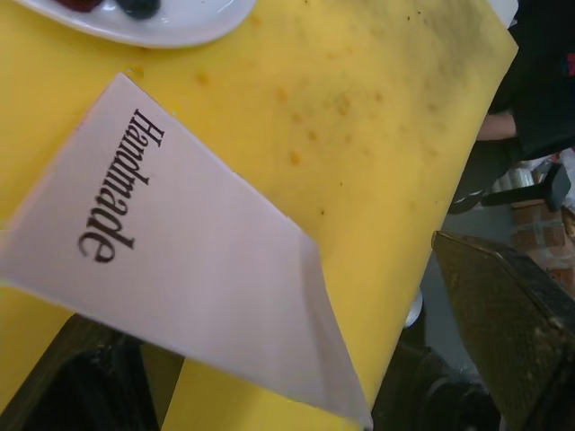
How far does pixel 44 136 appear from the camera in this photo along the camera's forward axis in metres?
0.09

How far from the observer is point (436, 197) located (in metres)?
0.22

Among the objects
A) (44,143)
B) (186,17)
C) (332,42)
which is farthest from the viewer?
(332,42)

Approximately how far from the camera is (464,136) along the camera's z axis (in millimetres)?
264

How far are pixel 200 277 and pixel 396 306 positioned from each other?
123 millimetres

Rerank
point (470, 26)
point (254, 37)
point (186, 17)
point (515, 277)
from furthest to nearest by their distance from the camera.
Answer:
point (470, 26), point (254, 37), point (186, 17), point (515, 277)

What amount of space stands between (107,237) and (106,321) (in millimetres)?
15

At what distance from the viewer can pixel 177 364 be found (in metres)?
0.08

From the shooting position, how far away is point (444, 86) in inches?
10.31

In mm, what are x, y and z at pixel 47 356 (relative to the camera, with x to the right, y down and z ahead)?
(-43, 26, 63)

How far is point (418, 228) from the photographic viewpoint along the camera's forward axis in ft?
0.66

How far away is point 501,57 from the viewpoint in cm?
35.3

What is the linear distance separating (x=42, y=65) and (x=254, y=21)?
91 mm

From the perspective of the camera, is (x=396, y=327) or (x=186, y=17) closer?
(x=186, y=17)

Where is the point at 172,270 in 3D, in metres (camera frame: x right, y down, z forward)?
(-0.024, 0.012, 0.076)

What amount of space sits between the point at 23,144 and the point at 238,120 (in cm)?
7.1

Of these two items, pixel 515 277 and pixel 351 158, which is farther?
pixel 351 158

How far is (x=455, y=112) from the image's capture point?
0.867 feet

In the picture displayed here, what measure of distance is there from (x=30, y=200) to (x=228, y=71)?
9.9 cm

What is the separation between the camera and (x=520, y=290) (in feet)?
0.23

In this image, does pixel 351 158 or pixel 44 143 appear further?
pixel 351 158

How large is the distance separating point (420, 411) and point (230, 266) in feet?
0.80

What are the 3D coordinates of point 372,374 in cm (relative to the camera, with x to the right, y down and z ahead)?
(3.9, 7.1, 15.5)
